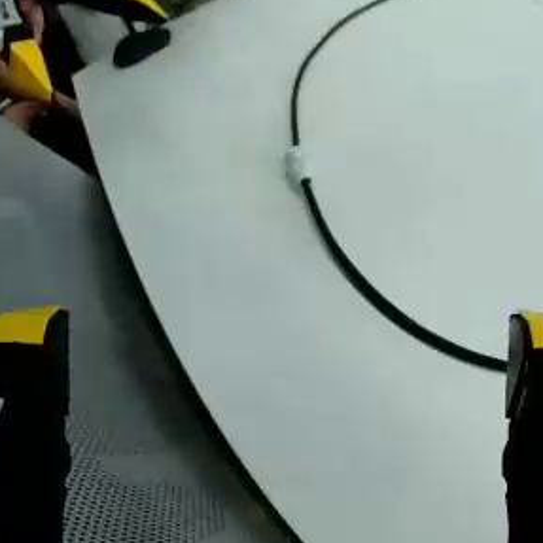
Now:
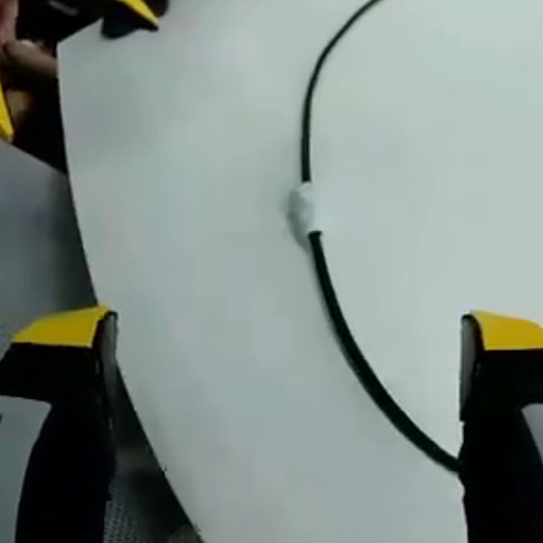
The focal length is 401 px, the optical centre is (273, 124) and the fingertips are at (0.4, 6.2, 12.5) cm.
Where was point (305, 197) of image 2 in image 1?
[295, 155]
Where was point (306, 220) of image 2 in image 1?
[297, 172]
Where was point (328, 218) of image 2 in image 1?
[315, 169]
